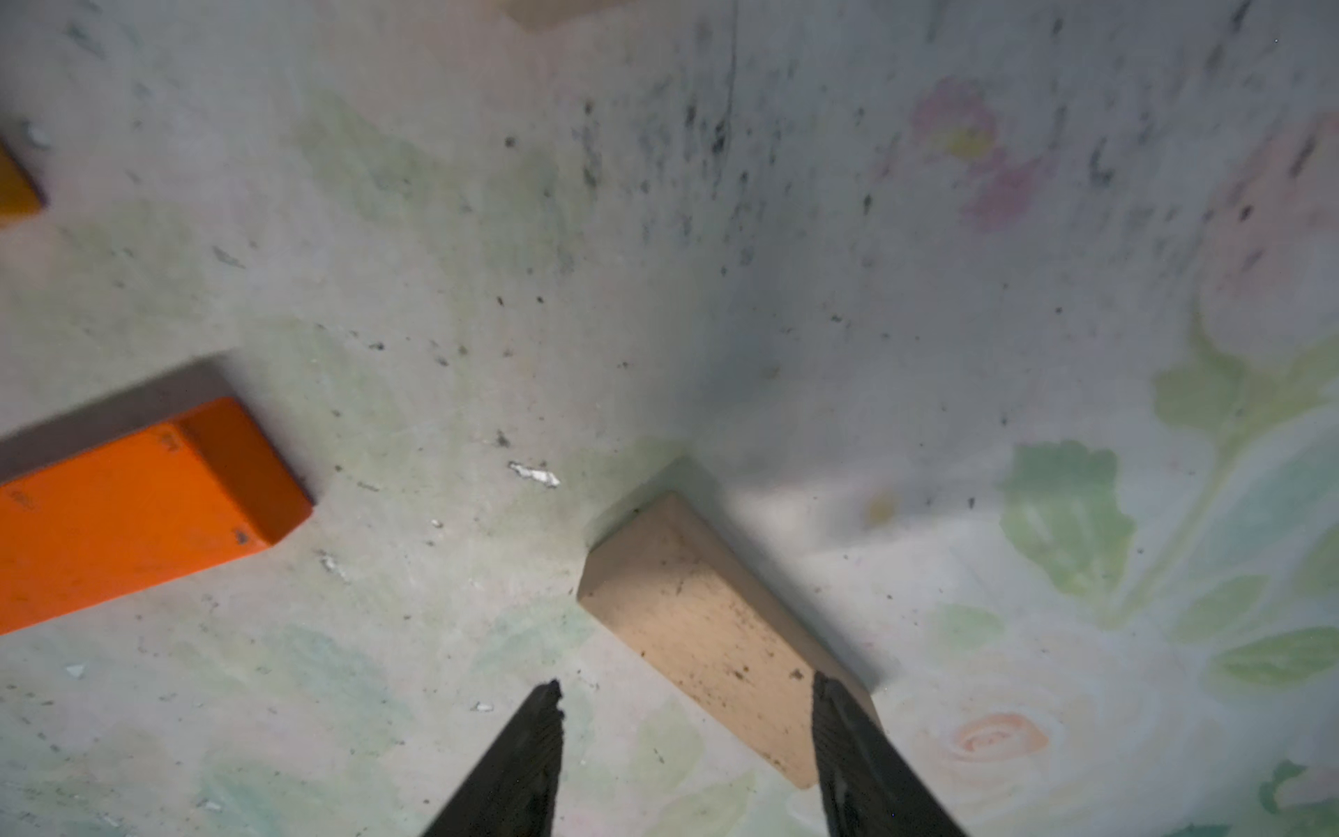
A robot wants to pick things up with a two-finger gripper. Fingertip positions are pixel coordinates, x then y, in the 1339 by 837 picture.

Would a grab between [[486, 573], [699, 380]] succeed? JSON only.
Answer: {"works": false, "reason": "misses"}

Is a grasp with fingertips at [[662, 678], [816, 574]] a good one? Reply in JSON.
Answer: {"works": true}

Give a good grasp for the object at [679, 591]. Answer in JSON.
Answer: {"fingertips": [[668, 708], [812, 525]]}

